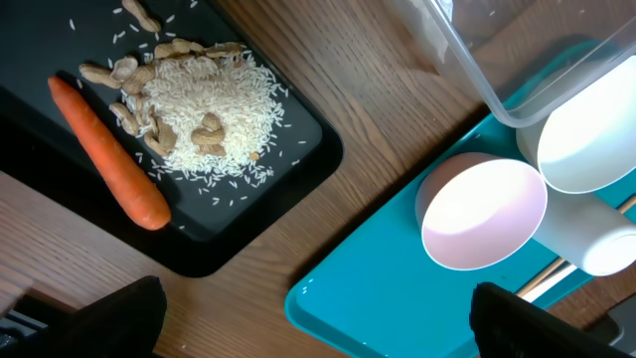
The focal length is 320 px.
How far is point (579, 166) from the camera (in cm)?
31.2
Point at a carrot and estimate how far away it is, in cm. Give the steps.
Pixel: (107, 150)
Edges: (92, 162), (118, 143)
Span in the image = sqrt((118 - 92)^2 + (162 - 143)^2) = 32 px
Physical span: about 2.4 cm
Distance = focal length * physical span / span in the image = 320 * 2.4 / 32 = 24.0 cm
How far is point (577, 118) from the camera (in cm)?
30.6
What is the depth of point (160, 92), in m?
0.236
